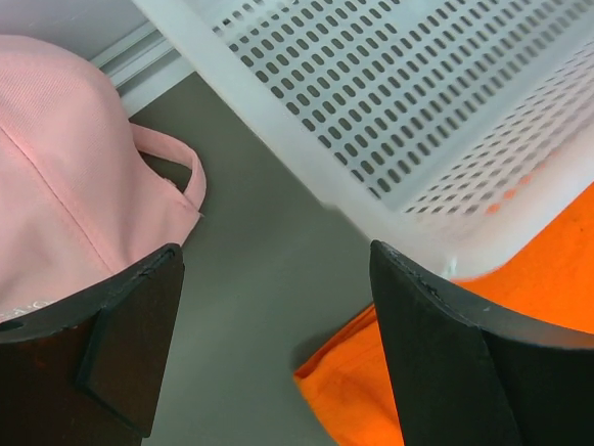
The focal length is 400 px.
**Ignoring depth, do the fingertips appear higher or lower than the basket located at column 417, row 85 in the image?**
In the image, the fingertips appear lower than the basket located at column 417, row 85.

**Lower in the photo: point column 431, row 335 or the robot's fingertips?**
Point column 431, row 335 is lower in the photo.

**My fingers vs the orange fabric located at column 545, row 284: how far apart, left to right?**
About 0.186 metres to the right, I think.

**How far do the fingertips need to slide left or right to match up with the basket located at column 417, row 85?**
Just about 0.101 metres to the right.

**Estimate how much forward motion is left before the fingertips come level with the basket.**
That'd be 0.165 metres.

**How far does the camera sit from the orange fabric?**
Roughly 0.271 metres from the viewpoint.

